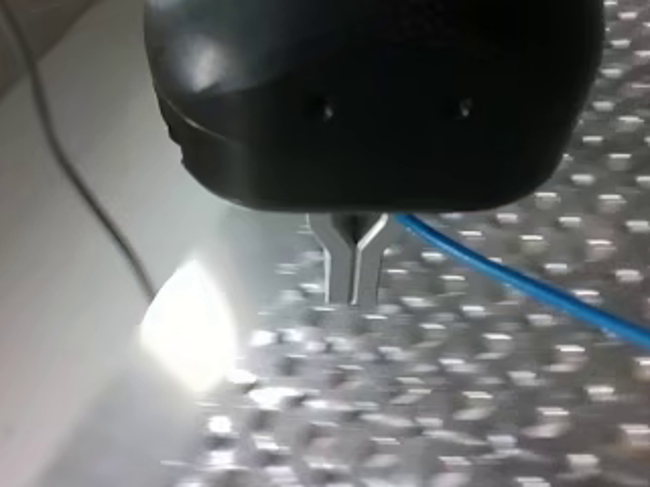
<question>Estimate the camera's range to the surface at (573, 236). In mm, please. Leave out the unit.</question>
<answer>203</answer>
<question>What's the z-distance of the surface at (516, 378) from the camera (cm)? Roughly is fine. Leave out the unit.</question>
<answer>18</answer>
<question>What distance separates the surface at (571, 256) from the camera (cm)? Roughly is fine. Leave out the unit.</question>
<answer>20</answer>
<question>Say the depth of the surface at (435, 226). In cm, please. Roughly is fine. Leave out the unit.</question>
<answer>23</answer>
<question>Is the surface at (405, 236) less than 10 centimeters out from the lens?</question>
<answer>No.</answer>
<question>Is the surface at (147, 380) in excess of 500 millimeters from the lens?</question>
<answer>No.</answer>
